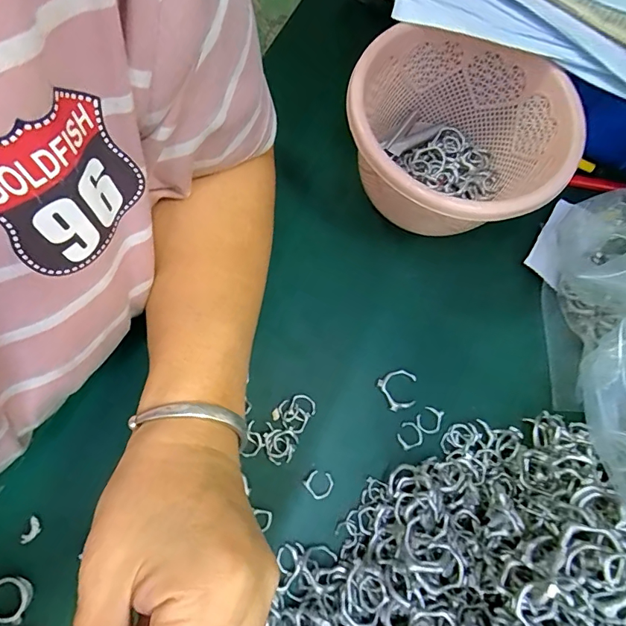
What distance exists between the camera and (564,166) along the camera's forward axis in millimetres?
262

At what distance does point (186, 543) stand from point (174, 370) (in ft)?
0.245

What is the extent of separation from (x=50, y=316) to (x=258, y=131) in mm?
141

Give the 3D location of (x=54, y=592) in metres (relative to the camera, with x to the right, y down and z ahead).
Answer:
(-0.150, 0.162, 0.253)

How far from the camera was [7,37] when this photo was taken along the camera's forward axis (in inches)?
4.45

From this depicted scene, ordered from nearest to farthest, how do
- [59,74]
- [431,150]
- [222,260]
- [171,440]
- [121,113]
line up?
[59,74]
[121,113]
[171,440]
[222,260]
[431,150]

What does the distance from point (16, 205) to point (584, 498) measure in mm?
282

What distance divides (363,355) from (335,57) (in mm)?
362

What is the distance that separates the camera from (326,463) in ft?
0.951

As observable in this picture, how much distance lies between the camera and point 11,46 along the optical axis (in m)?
0.115

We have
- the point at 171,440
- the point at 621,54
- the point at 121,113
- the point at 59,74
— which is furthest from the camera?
the point at 621,54

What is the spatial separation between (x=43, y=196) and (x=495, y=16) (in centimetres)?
31.2

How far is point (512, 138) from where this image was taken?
330mm

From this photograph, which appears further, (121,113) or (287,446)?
(287,446)

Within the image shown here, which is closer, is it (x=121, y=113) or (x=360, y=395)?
(x=121, y=113)

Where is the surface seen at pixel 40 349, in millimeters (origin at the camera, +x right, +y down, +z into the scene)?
(-125, 17, 198)

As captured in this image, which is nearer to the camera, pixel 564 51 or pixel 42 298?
pixel 42 298

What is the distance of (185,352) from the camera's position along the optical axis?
0.658ft

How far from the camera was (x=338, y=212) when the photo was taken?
1.184 feet

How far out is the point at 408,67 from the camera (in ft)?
1.035

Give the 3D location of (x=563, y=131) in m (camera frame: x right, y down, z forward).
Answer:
(0.164, -0.119, 0.286)

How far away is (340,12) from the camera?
1.444 ft

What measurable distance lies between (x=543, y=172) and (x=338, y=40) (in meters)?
0.291
